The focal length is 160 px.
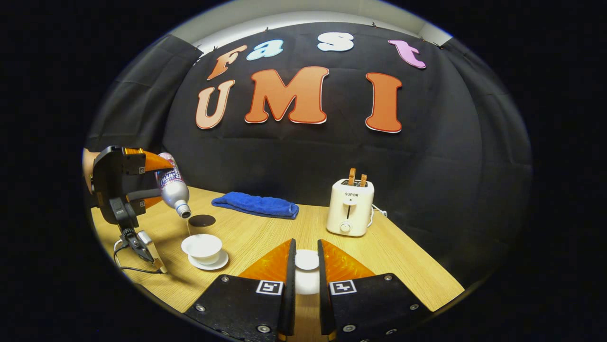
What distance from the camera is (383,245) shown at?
13.58 inches

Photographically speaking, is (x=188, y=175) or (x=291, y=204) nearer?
(x=291, y=204)

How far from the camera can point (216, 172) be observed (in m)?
0.751

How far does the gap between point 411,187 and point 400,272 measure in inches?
17.24

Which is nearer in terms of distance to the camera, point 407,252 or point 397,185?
point 407,252

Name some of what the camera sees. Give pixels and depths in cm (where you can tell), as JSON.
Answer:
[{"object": "white round teacup lid", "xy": [307, 270]}, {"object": "light wooden table", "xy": [265, 237], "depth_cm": 40.5}, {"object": "cream two-slot toaster", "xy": [350, 207], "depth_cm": 39.8}, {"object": "small dark round coaster", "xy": [202, 220], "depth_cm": 43.2}, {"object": "folded blue towel", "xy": [256, 204], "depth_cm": 61.1}, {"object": "white porcelain teacup", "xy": [202, 246], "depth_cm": 21.2}]

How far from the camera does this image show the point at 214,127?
2.325ft

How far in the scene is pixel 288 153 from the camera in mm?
656

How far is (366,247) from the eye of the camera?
34.3 centimetres

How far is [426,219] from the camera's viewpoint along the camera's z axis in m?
0.512

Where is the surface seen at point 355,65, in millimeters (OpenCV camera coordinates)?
(230, -558, 481)

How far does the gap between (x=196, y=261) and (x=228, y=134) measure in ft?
2.269

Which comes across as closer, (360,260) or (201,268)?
(201,268)

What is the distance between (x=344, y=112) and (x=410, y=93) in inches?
12.89

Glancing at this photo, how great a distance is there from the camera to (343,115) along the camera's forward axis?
0.553 meters

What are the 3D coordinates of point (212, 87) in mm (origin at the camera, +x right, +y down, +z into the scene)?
(-587, -630, 679)

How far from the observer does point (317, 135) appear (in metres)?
0.605

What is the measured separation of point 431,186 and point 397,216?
0.221 metres
